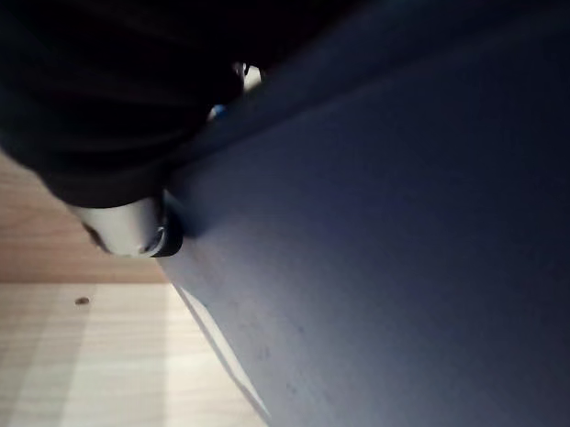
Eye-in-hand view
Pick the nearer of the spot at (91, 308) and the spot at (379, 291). the spot at (379, 291)
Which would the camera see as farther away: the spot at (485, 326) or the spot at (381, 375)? the spot at (381, 375)
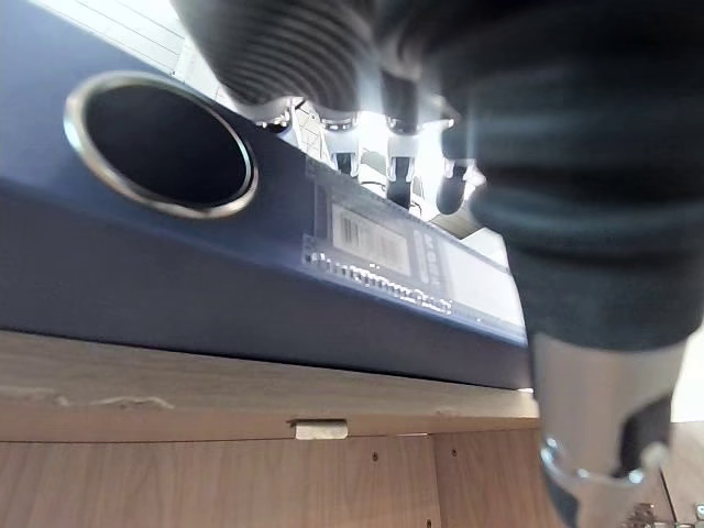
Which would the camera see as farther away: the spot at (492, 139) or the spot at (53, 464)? the spot at (53, 464)
